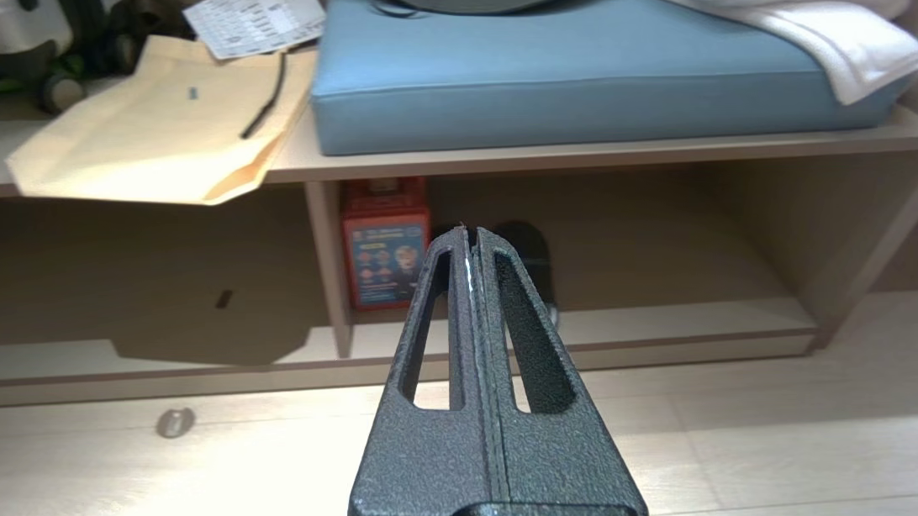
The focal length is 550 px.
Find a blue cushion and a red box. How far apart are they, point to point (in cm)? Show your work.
Blue cushion: pixel (612, 65), depth ≈ 63.3 cm
Red box: pixel (384, 204), depth ≈ 86.1 cm
Offset in the image plane ≈ 31.0 cm
Depth offset = 86.1 - 63.3 = 22.8 cm
Straight-line distance = √(offset in the image plane² + depth offset²) = √(31.0² + 22.8²) = 38.5 cm
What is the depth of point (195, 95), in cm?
78.8
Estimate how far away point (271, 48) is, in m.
0.91
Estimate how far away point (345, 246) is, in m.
0.86
